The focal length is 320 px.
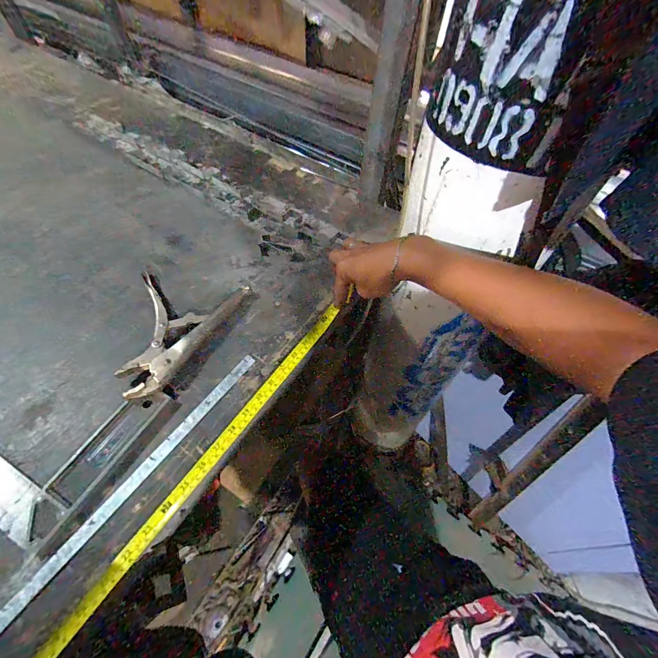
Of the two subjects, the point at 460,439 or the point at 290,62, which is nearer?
the point at 460,439

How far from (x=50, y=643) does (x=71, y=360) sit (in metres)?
0.298

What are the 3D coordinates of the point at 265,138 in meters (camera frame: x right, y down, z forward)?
(-0.213, -0.638, 1.072)

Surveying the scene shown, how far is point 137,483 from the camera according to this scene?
36.0 cm

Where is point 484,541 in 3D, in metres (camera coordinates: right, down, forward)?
(0.490, 0.669, 1.007)

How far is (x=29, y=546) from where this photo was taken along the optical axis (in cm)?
31.7

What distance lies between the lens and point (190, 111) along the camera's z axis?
1138 millimetres

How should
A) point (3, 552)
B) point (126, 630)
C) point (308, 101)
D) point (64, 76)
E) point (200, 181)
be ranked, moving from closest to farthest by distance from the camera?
point (3, 552)
point (126, 630)
point (200, 181)
point (64, 76)
point (308, 101)

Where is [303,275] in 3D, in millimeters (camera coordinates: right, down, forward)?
(-42, -90, 536)

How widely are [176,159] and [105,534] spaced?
2.207 feet

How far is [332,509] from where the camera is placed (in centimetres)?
104.2

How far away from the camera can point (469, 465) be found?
1029mm

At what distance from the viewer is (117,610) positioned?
38.3 cm

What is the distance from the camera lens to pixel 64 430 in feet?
1.264

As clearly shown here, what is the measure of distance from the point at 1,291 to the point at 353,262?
1.692ft

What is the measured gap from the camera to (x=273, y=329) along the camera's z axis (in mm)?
479

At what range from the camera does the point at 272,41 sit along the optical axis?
3.954ft

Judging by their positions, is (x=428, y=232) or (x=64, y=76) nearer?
(x=428, y=232)

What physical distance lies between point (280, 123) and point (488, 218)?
1015 millimetres

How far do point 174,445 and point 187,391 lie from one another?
66mm

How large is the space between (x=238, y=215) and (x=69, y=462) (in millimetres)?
455

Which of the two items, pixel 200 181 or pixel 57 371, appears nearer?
pixel 57 371

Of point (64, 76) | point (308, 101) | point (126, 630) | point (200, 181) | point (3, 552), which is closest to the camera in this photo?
point (3, 552)
